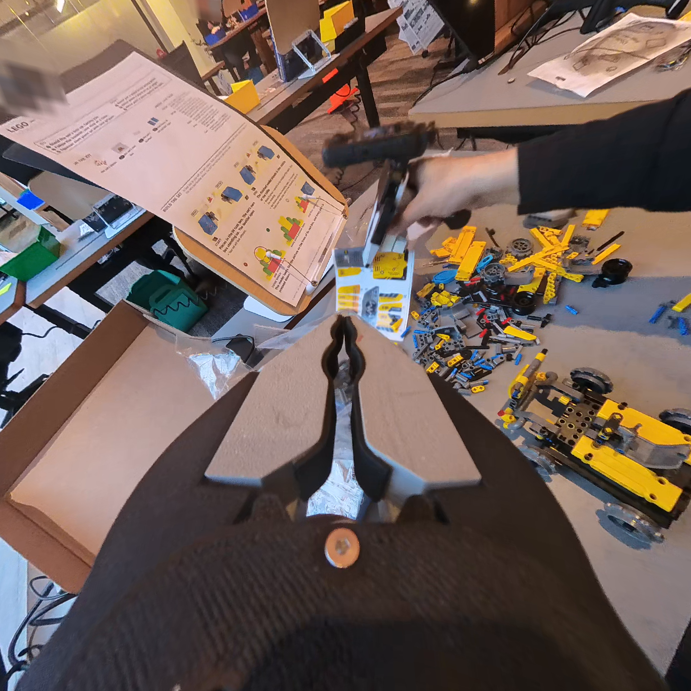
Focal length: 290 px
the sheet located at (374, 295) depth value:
49.1 cm
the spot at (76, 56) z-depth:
372.6 cm
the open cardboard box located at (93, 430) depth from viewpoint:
43.6 cm
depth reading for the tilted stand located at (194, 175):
44.9 cm
